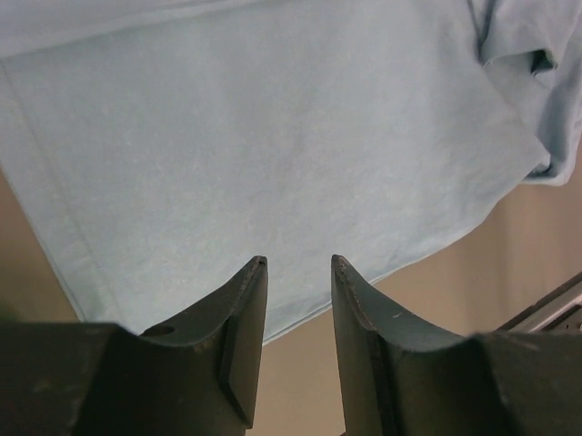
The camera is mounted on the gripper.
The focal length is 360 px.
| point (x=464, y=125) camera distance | 369 millimetres |
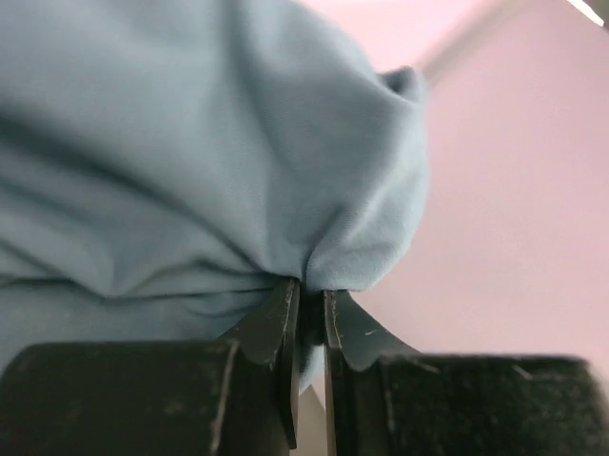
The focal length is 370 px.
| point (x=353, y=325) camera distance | 87 millimetres |
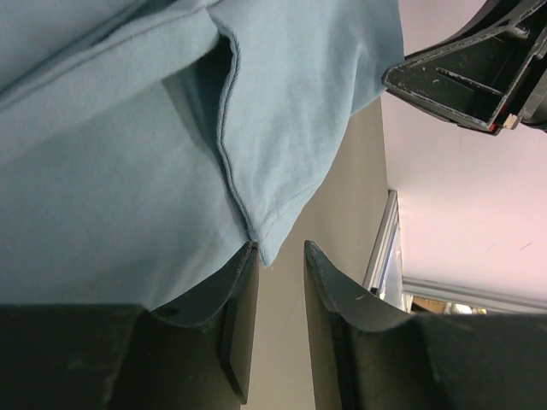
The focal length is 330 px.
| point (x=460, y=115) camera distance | 233 millimetres |
